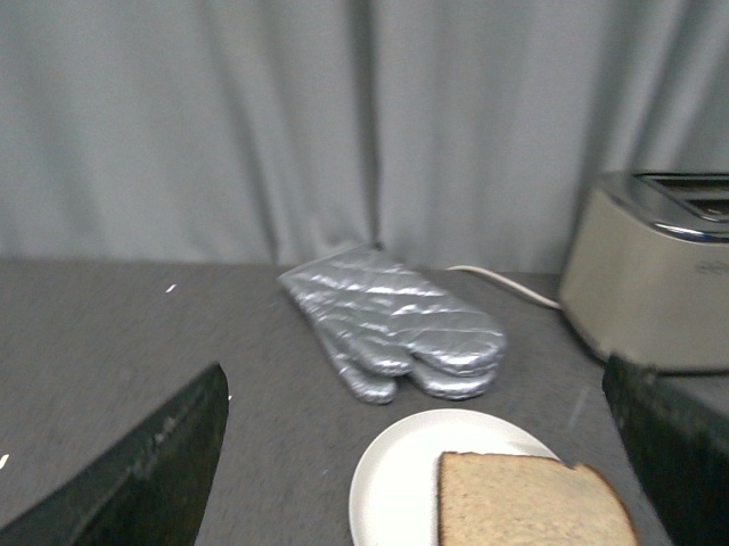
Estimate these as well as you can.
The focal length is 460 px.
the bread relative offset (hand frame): right by 95mm, down by 263mm, forward by 143mm
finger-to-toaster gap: 426mm
